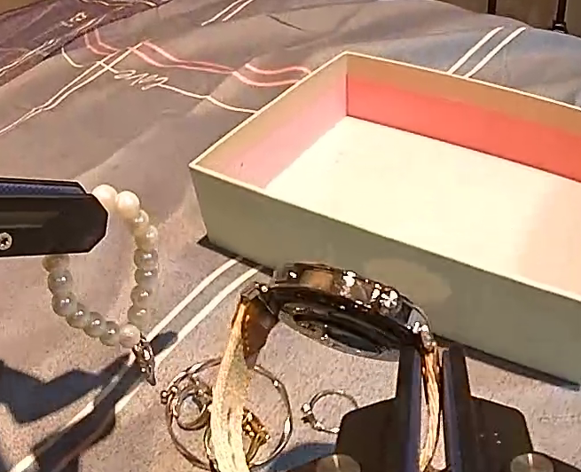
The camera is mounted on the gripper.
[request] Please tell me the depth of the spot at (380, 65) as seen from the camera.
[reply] Roughly 33.0cm.
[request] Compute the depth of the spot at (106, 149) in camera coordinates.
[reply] Roughly 37.5cm.
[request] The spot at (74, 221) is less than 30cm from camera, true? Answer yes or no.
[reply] Yes.
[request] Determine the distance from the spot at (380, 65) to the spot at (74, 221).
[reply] Roughly 23.4cm.
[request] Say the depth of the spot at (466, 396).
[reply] Roughly 9.7cm.
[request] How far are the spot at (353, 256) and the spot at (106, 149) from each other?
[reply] Roughly 23.0cm.
